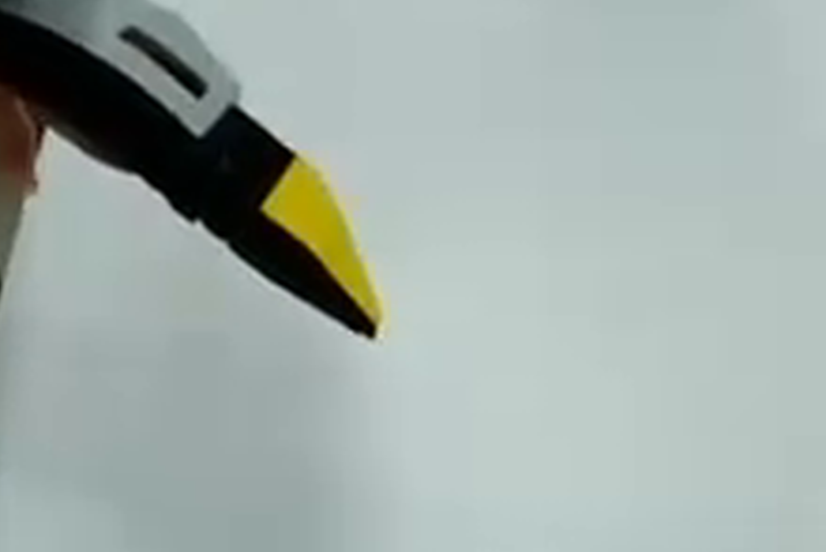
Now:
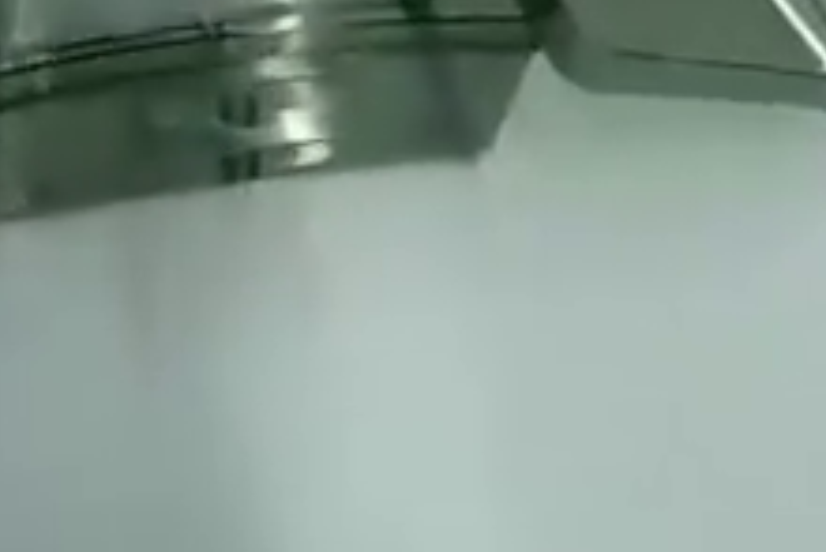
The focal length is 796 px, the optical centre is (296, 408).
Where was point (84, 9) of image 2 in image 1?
out of view
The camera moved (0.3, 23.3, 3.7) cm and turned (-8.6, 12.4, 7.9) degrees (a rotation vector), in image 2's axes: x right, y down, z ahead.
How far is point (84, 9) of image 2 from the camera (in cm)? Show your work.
Same point in image 1: out of view, so can't triangulate
Depth by eye ≈ 16.4 cm
